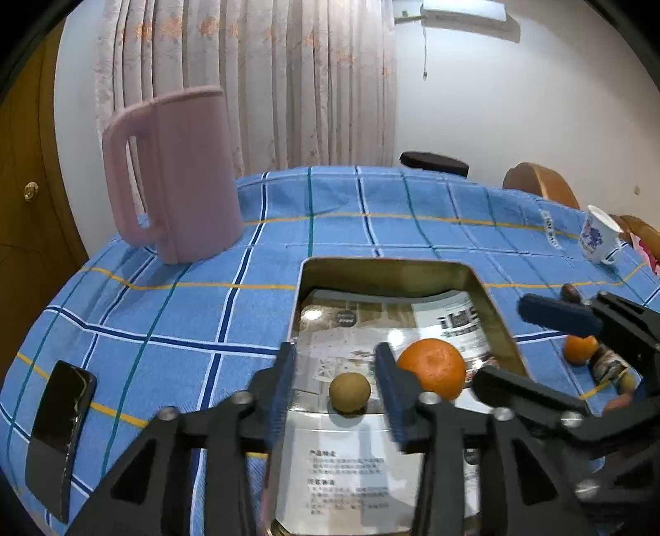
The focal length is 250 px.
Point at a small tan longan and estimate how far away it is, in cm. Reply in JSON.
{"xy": [350, 391], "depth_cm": 13.8}
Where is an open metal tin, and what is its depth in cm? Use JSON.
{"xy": [491, 305], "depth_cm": 16.7}
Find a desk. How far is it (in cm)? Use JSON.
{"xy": [173, 313], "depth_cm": 21.2}
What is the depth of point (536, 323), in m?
0.12
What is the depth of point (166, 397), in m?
0.14
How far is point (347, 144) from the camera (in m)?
1.61
